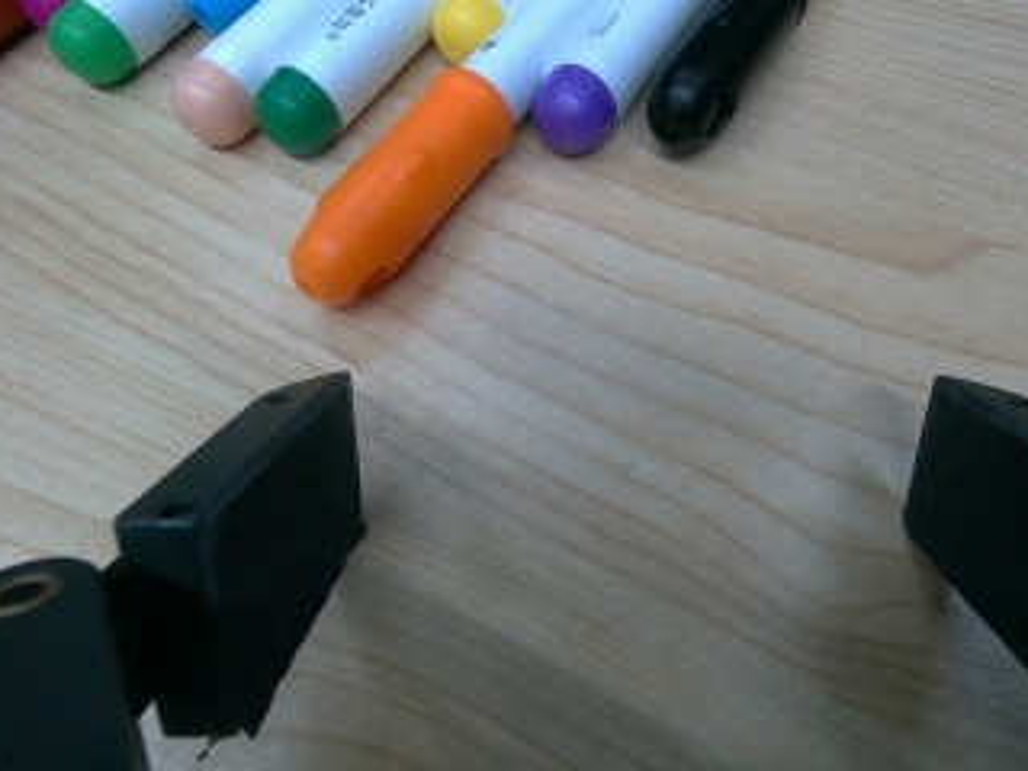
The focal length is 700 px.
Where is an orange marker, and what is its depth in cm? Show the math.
Location: (387, 200)
Edges: (411, 110), (478, 175)
Size in pixels = sqrt((478 - 411)**2 + (175 - 110)**2) = 93 px
Actual size ~ 1.5 cm
Distance = focal length * actual size / size in pixels = 700 * 1.5 / 93 = 11.3 cm
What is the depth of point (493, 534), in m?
0.102
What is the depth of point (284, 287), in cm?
12.2
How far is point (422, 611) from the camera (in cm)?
9.7
